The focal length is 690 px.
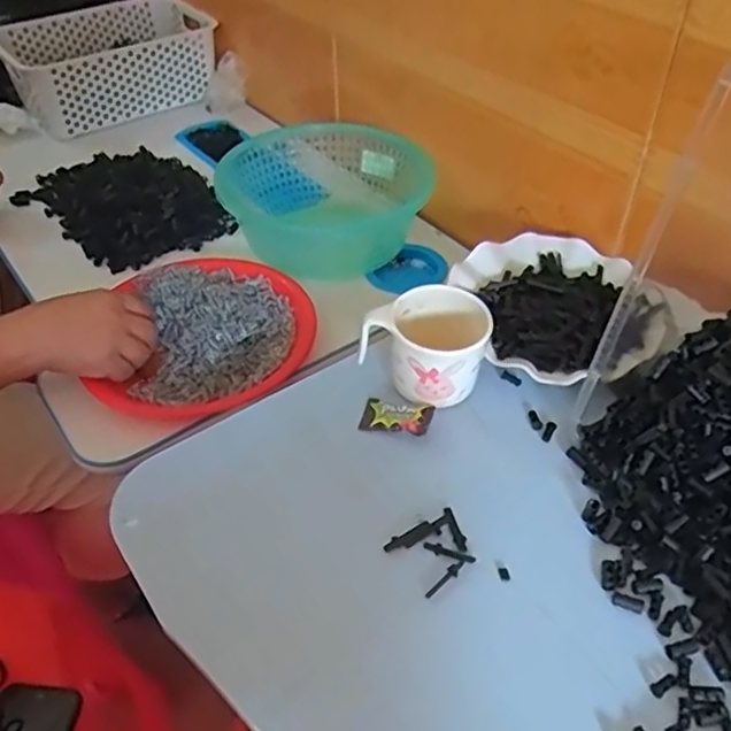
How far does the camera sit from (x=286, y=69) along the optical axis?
109.5cm

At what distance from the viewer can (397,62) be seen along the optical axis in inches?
33.36

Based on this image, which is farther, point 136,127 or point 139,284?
point 136,127

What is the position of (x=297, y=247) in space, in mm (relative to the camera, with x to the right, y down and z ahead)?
(-76, -131, 773)

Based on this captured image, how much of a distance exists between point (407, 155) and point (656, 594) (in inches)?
21.59

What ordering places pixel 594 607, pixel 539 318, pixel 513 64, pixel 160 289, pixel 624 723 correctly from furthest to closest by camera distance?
pixel 160 289
pixel 513 64
pixel 539 318
pixel 594 607
pixel 624 723

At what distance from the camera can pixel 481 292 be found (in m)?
0.623

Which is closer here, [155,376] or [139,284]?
[155,376]

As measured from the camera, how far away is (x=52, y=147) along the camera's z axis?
42.27 inches

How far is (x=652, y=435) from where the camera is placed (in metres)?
0.491

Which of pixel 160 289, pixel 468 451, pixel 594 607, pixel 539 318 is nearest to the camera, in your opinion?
pixel 594 607

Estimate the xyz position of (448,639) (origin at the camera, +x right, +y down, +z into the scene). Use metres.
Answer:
(0.051, 0.167, 0.423)

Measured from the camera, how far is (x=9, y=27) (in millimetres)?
1107

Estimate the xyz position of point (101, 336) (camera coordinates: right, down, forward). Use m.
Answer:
(-0.240, -0.027, 0.629)

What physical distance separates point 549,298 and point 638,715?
32.7 cm

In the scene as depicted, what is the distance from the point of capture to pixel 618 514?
1.555 ft

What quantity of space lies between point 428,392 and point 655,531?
0.604 ft

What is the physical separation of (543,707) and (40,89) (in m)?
1.053

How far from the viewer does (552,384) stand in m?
0.551

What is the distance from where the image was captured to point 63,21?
3.723 ft

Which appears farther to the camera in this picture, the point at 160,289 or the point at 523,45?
the point at 160,289

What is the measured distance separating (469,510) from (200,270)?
431 millimetres

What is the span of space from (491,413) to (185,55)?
0.840m
